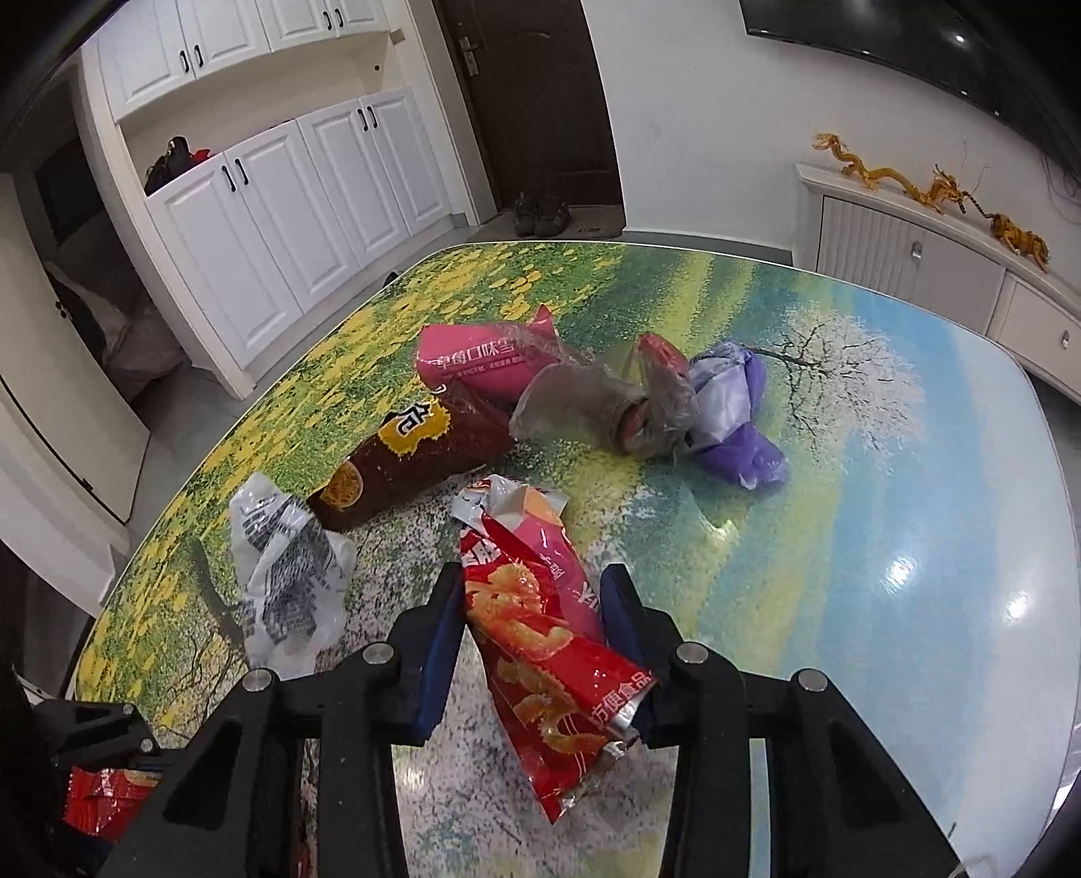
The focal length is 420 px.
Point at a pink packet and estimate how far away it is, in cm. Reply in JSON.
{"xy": [473, 360], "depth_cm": 18.4}
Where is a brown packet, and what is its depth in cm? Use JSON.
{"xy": [413, 458], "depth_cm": 16.3}
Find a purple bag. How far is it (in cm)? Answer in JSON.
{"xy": [737, 418], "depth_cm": 13.5}
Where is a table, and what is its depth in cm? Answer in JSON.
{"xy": [879, 472], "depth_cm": 13.0}
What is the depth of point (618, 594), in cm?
9.8
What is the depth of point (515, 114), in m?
1.527
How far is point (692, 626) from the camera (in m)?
0.118
